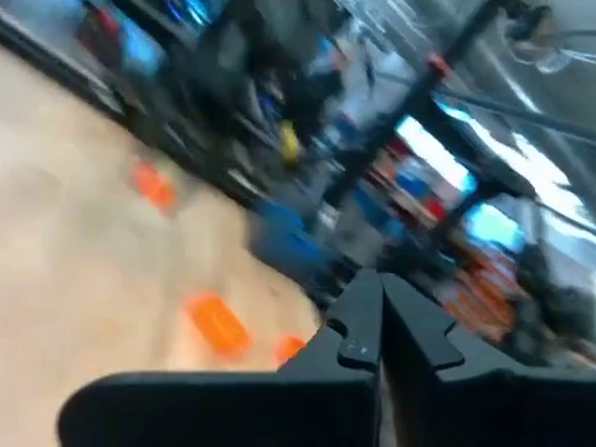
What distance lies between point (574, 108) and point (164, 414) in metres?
4.71

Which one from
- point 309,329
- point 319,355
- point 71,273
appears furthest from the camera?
point 309,329

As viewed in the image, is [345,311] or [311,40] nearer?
[345,311]

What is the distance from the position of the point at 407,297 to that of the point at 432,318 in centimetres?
1.1

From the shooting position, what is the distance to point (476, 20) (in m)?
0.73

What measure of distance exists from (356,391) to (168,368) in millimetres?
351

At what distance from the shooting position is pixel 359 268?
37.39 inches

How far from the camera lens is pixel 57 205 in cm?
43.0

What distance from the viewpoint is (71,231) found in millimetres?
410

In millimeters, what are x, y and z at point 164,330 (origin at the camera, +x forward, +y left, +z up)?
(382, 122, -99)

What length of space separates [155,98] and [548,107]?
15.139ft

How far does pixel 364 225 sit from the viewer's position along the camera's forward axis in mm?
4280

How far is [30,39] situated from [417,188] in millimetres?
3747

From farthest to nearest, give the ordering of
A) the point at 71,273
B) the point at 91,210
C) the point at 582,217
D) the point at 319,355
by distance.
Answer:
the point at 582,217, the point at 91,210, the point at 71,273, the point at 319,355

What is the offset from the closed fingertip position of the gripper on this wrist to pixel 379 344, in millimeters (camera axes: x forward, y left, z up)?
(-40, 8, -1)

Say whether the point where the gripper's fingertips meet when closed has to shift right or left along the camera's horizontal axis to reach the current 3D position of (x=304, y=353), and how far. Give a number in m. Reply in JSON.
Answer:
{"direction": "left", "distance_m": 0.020}

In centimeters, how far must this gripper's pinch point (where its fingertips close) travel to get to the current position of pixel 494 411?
6.8

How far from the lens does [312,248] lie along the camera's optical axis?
0.67 metres

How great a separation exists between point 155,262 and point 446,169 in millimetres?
4418

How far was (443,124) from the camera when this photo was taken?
4536 millimetres

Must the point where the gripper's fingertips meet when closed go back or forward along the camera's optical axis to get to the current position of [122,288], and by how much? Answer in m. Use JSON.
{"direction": "forward", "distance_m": 0.284}

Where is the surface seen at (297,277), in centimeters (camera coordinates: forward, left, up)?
(68.6, -0.1, -9.2)

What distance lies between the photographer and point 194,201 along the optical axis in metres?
0.68

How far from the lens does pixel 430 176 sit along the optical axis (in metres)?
4.18

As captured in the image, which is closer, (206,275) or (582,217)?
(206,275)

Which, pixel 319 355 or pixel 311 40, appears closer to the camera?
pixel 319 355

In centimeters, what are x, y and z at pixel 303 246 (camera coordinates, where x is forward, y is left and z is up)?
(66.4, -1.1, -3.8)
